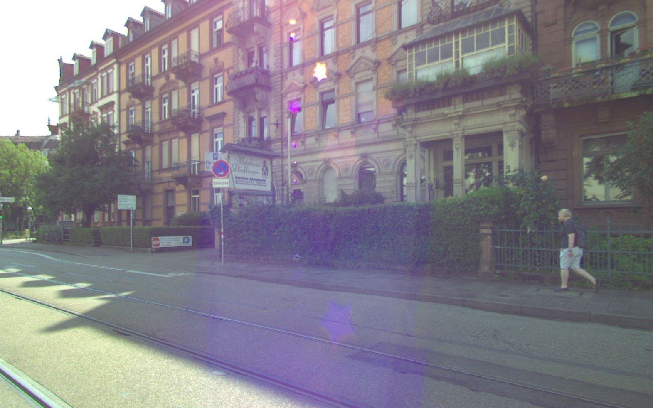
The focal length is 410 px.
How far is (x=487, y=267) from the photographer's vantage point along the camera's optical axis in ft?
34.4

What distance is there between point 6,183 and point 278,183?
2123 inches

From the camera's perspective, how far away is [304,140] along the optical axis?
22044 millimetres

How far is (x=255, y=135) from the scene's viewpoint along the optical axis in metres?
25.1

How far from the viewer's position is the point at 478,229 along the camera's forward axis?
10644mm

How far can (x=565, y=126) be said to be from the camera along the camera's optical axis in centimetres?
1501

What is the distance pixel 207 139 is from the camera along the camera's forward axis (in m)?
27.1

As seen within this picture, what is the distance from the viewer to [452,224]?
11.0m

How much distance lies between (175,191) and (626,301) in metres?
26.9

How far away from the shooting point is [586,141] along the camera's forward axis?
1522 centimetres

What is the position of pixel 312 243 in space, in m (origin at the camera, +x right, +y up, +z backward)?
(-0.49, -1.30, -13.94)

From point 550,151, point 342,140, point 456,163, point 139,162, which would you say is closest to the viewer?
point 550,151

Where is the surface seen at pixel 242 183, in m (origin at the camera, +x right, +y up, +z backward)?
(-3.64, 0.84, -17.63)

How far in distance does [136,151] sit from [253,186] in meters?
19.2

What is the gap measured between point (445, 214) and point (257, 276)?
546cm

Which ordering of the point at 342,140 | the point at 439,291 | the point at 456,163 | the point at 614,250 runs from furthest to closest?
the point at 342,140 > the point at 456,163 > the point at 614,250 > the point at 439,291

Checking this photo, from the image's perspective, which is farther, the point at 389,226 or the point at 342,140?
the point at 342,140

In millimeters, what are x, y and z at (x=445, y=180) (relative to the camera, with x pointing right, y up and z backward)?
(4889, 911, -17687)

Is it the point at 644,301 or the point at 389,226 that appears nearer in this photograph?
the point at 644,301

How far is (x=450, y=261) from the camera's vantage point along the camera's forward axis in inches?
436

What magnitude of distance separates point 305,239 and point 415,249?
3975 millimetres

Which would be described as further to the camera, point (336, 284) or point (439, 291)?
point (336, 284)

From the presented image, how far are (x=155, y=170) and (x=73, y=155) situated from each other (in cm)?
560
